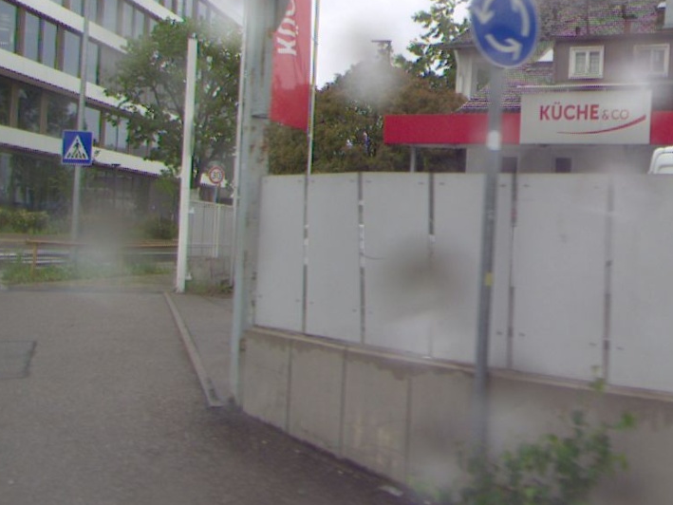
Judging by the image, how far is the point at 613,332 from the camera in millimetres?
3960

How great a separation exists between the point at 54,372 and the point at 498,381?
4188 millimetres

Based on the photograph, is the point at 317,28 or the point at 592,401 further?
the point at 317,28

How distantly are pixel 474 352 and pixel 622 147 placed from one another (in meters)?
14.7

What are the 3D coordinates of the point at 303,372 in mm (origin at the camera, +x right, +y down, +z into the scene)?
(-163, 650, 5420)

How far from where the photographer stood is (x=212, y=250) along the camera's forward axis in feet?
56.5

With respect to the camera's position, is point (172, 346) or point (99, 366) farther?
point (172, 346)

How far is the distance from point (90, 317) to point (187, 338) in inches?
86.7

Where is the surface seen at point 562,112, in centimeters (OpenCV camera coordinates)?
(452, -273, 1838)

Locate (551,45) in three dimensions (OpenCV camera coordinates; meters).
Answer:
(0.99, -0.93, 4.25)

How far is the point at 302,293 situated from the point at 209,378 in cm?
184

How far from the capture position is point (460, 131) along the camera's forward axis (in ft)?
65.0

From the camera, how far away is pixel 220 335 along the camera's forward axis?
10061mm

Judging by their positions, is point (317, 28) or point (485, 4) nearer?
point (485, 4)

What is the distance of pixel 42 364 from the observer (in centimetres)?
794

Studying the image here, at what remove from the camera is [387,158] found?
2326 centimetres

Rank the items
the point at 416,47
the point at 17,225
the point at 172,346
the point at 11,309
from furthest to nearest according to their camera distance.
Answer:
the point at 17,225 > the point at 416,47 > the point at 11,309 > the point at 172,346

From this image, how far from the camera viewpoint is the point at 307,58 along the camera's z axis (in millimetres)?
20327

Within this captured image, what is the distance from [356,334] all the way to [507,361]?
1.08m

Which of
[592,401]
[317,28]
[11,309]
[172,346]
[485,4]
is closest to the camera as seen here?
[592,401]

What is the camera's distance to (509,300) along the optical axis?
438 cm

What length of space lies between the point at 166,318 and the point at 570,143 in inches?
381

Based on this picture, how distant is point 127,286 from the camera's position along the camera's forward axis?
1771 centimetres
